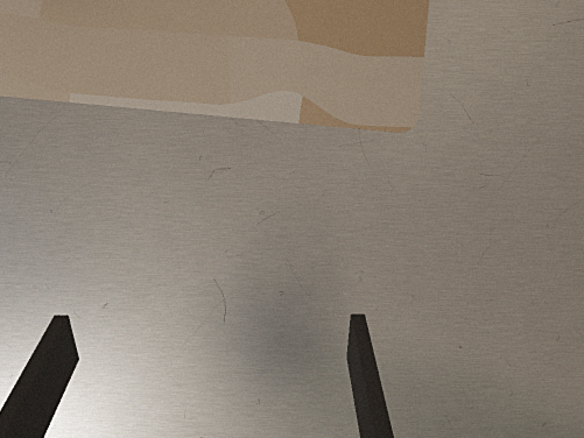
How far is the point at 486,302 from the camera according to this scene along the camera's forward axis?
0.30 metres

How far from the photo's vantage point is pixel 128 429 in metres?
0.29

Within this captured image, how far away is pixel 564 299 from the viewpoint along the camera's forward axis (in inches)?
11.64

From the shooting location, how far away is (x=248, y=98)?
303 millimetres

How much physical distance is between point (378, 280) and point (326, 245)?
3.5cm

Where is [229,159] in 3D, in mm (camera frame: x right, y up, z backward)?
(-36, 34, -301)

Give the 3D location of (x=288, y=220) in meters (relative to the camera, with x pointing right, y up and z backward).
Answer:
(-0.002, -0.001, -0.299)

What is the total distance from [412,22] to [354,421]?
22.7 centimetres

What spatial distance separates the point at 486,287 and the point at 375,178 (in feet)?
0.28

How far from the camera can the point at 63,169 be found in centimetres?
30.1

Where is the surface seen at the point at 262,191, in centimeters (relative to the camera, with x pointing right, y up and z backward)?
(-1.7, 1.5, -30.0)

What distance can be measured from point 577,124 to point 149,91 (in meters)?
0.24

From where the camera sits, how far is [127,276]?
0.975 ft

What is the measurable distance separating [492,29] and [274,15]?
124 mm

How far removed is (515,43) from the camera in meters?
0.30

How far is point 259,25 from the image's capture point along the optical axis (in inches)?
12.03

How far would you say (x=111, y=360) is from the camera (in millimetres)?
294

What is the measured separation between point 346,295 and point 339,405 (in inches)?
2.43
